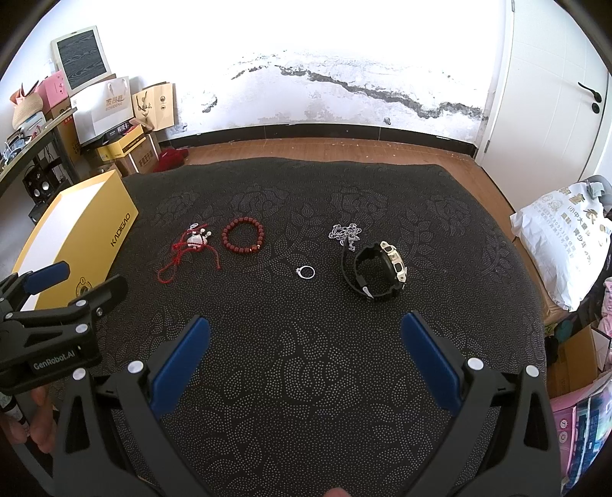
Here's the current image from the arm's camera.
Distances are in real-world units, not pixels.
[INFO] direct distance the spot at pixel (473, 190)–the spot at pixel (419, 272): 127.5 centimetres
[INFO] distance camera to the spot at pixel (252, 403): 18.5 centimetres
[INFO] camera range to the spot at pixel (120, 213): 31.1 centimetres
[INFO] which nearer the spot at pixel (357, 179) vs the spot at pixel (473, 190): The spot at pixel (357, 179)
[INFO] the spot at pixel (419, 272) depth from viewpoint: 27.3 centimetres
